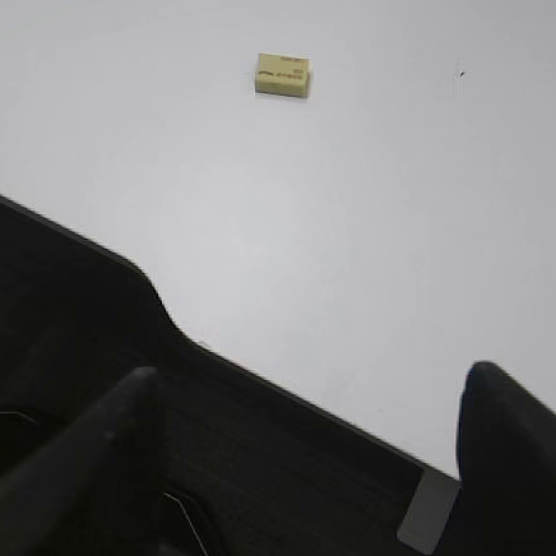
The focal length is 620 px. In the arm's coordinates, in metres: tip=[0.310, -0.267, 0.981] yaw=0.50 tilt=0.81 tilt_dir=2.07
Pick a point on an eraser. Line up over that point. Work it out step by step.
Eraser: at (283, 75)
Where the gripper would land: (304, 518)
Error right in the picture ≈ -0.015 m
Error up in the picture ≈ 0.236 m
Picture right, in the arm's axes = (cos(yaw), sin(yaw)) = (cos(0.50), sin(0.50)) = (0.878, 0.479)
Picture up, in the arm's axes = (-sin(yaw), cos(yaw)) = (-0.479, 0.878)
Move = error right * picture right + error up * picture up = -0.015 * (0.878, 0.479) + 0.236 * (-0.479, 0.878) = (-0.126, 0.200) m
Goal = tip + move = (0.310, -0.267) + (-0.126, 0.200) = (0.184, -0.067) m
Distance to move = sqrt((-0.126)^2 + 0.200^2) = 0.236 m
Lined up before the move (within 0.02 m)? 0.236 >= 0.02, so no
